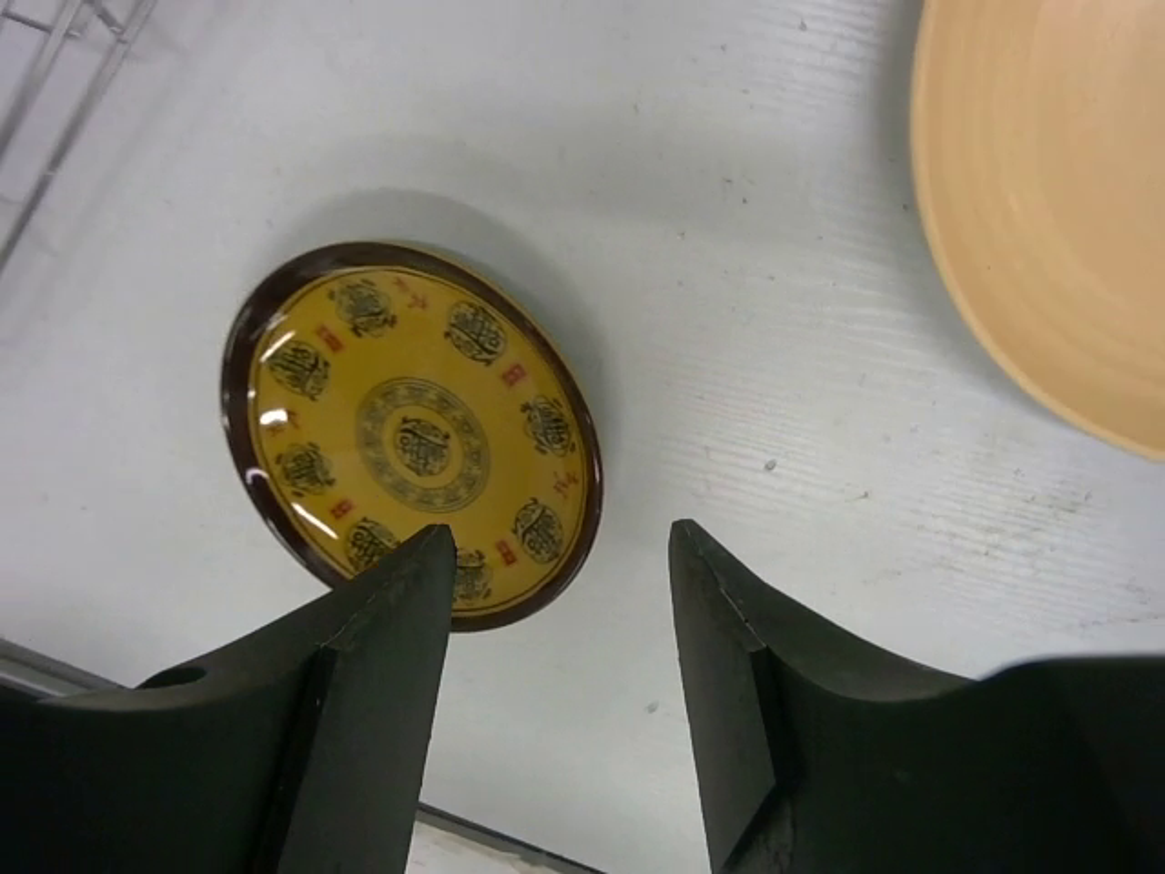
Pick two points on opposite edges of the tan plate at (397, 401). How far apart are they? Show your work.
Physical span ≈ 14.6 cm
Opposite edges: (224, 362), (599, 497)
Apparent span = √((599 − 224)² + (497 − 362)²) = 399 px
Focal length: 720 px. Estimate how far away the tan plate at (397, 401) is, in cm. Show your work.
Distance = focal length × physical span ÷ apparent span = 720 × 14.6 ÷ 399 = 26.3 cm
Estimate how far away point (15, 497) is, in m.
0.356
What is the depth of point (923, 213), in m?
0.172
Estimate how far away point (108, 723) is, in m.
0.042
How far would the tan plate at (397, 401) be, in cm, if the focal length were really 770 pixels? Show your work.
Distance = focal length × physical span ÷ apparent span = 770 × 14.6 ÷ 399 = 28.2 cm
